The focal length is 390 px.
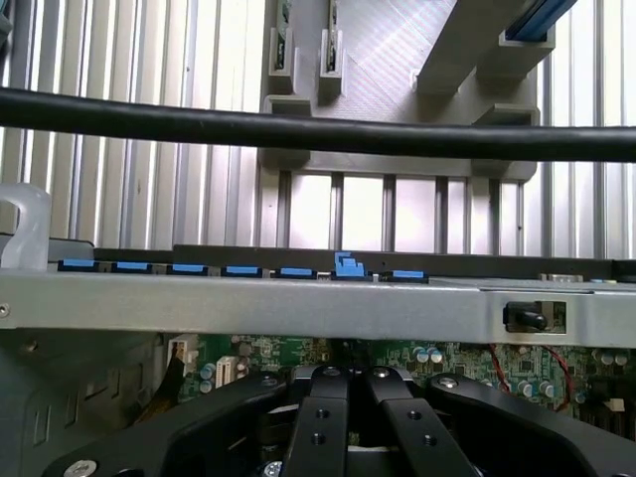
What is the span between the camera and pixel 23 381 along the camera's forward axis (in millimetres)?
137

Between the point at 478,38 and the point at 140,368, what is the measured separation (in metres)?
0.276

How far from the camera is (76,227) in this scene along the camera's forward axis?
29.0 centimetres

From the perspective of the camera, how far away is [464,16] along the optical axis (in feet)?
0.669

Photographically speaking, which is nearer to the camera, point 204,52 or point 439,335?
point 439,335

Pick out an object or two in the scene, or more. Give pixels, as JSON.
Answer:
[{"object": "black cable", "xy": [319, 131]}]

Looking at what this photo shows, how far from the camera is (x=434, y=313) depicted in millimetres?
118

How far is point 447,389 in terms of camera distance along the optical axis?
10.6 centimetres

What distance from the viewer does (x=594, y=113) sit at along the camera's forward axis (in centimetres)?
29.9

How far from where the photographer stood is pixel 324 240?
11.45 inches

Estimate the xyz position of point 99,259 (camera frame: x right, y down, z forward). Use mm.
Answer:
(-154, 12, 275)

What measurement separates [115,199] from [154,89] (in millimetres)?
89

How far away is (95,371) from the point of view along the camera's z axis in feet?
0.600

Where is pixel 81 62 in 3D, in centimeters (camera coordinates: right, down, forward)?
(-18.2, -14.0, 29.9)

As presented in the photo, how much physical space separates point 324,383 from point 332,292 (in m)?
0.026

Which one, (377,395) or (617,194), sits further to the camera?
(617,194)

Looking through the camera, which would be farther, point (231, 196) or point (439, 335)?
point (231, 196)

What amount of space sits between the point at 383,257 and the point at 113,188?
20.7cm
